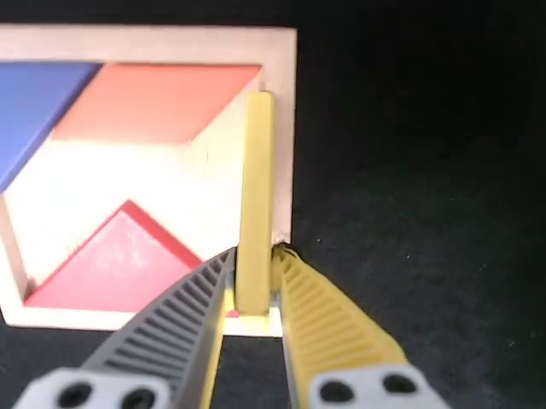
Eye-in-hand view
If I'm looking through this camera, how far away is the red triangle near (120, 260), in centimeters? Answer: 16.6 centimeters
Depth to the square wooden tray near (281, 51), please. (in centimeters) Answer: 12.8 centimeters
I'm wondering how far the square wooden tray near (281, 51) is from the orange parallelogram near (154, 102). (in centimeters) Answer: 4.9 centimeters
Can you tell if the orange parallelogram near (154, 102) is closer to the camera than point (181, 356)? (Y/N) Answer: N
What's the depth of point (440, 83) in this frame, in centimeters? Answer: 13.0 centimeters
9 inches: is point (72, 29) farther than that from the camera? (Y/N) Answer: N
